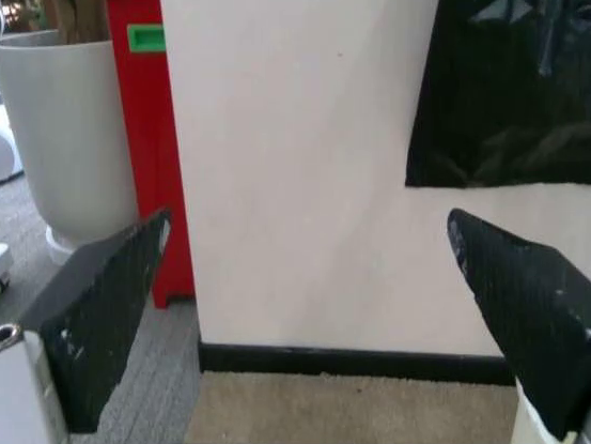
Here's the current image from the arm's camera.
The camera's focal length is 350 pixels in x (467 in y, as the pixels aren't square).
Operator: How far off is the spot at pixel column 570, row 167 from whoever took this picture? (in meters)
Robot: 0.530
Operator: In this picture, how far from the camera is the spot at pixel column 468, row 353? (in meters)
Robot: 0.719
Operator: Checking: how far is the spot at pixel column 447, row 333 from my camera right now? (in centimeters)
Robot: 70.3
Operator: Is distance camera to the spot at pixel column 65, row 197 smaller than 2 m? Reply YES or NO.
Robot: YES.
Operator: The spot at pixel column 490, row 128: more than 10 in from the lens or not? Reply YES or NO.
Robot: YES.
